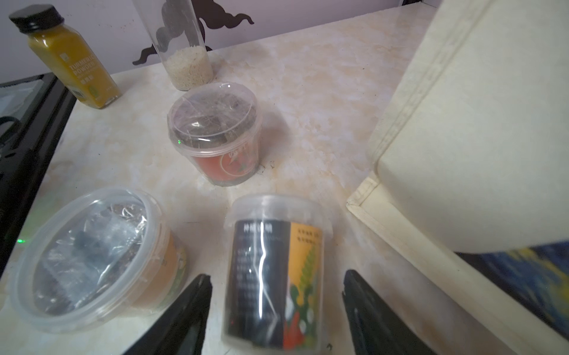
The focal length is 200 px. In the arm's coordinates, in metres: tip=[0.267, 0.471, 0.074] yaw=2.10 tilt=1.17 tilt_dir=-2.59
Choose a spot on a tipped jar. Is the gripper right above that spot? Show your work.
Tipped jar: at (262, 246)
Going straight down, the gripper lands at: (280, 287)
Error right in the image ~ -0.010 m
Error up in the image ~ 0.018 m
Image right, in the arm's axes = (cos(yaw), sin(yaw)) = (cos(2.10), sin(2.10)) = (-0.505, 0.863)
Image up, in the arm's axes = (-sin(yaw), cos(yaw)) = (-0.863, -0.505)
Move = error right * image right + error up * image up = -0.010 * (-0.505, 0.863) + 0.018 * (-0.863, -0.505) = (-0.010, -0.018) m
Goal = tip + move = (0.267, 0.471) + (-0.010, -0.018) = (0.257, 0.453) m
Distance to move = sqrt((-0.010)**2 + (-0.018)**2) = 0.021 m
Lined up (within 0.02 m)? 0.021 >= 0.02, so no
